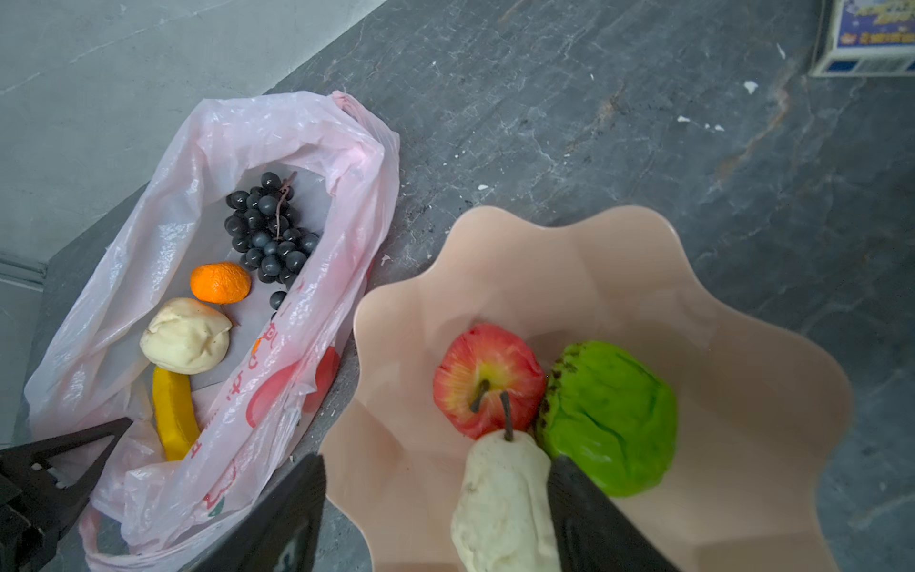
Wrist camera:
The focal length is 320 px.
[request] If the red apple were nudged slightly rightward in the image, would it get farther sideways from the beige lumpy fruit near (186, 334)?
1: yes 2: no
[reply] 1
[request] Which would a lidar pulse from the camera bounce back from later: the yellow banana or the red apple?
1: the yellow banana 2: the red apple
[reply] 1
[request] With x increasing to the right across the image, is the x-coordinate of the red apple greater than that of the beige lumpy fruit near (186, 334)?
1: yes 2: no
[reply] 1
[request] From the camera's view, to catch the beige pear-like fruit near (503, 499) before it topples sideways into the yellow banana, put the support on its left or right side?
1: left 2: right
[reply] 1
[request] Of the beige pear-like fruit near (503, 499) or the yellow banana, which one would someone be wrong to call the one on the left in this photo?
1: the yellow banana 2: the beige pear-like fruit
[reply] 2
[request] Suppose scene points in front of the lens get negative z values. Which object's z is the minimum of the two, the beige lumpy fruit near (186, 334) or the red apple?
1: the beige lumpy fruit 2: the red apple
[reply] 1
